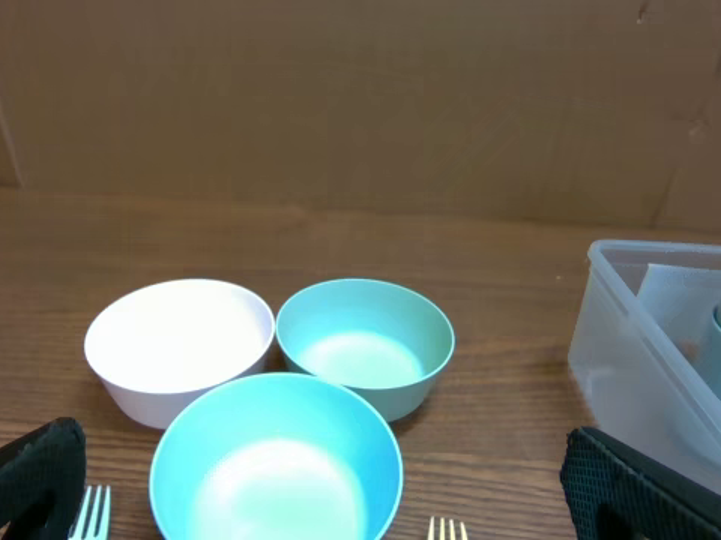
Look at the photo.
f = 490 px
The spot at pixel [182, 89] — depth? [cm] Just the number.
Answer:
54.9
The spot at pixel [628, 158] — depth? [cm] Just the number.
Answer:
58.8
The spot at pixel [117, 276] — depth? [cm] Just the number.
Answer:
44.8
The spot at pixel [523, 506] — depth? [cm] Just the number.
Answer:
27.8
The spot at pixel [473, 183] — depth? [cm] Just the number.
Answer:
60.5
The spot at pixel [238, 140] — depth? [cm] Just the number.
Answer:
57.9
